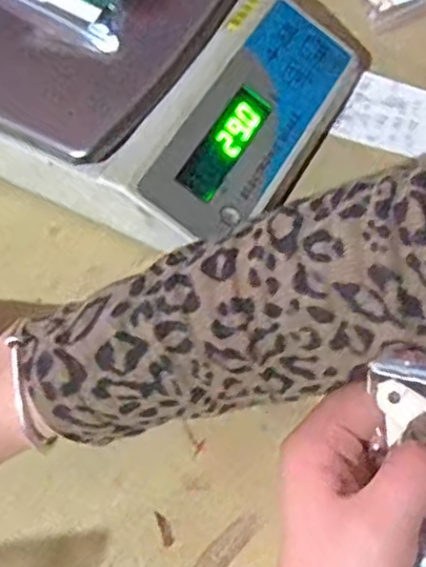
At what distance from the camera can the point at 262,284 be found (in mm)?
306

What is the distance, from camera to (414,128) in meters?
0.492

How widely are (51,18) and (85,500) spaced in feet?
0.929

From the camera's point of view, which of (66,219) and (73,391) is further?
(66,219)

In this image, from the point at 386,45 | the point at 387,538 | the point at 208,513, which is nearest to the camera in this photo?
the point at 387,538

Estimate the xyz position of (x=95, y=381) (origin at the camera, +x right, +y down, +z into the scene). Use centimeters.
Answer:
(-5.3, 4.4, 32.6)

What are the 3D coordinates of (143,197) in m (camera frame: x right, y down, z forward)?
(-0.039, -0.049, 0.411)

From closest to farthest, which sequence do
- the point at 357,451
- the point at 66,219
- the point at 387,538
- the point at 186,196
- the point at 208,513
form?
1. the point at 387,538
2. the point at 357,451
3. the point at 208,513
4. the point at 186,196
5. the point at 66,219

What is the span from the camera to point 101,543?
1.208 feet

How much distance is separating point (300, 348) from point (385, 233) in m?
0.062

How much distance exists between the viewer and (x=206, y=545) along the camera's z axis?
1.206 ft

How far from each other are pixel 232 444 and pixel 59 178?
0.619ft

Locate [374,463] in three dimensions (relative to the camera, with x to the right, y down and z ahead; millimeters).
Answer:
(71, 79, 317)

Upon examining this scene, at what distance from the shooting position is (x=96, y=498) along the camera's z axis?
380 millimetres

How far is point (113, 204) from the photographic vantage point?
426 millimetres

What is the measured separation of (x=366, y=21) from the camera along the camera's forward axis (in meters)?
0.543

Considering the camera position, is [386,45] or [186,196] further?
[386,45]

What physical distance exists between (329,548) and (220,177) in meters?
0.234

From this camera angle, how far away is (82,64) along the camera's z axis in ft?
1.434

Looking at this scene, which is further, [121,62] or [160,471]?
[121,62]

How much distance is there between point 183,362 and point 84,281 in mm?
151

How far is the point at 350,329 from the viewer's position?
0.298 metres

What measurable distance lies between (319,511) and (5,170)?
301 millimetres
